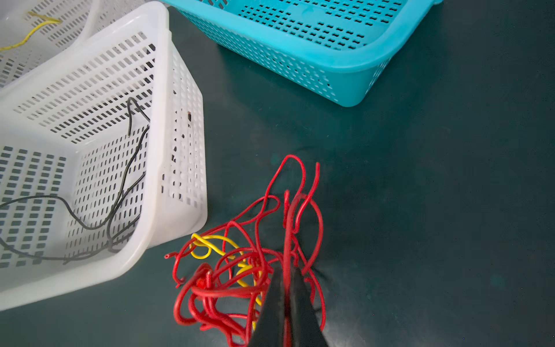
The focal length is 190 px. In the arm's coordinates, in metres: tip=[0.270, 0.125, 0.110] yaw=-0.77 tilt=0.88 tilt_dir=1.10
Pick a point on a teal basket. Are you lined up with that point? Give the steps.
Teal basket: at (345, 64)
Spot straight below the gripper: (321, 264)
Gap right in the image ~ 0.039 m
Gap up in the image ~ 0.123 m
Image right, in the arm's axes = (cos(yaw), sin(yaw)) = (cos(-0.77), sin(-0.77)) = (0.718, -0.696)
Image up, in the arm's axes = (-sin(yaw), cos(yaw)) = (0.696, 0.718)
Move = gap right * image right + gap up * image up = 0.039 * (0.718, -0.696) + 0.123 * (0.696, 0.718) = (0.114, 0.061) m
New position = tip + move = (0.270, 0.125) + (0.114, 0.061) = (0.384, 0.186) m
Length of the move = sqrt(0.114**2 + 0.061**2) = 0.129 m
Lined up (within 0.02 m)? 0.129 >= 0.02, so no
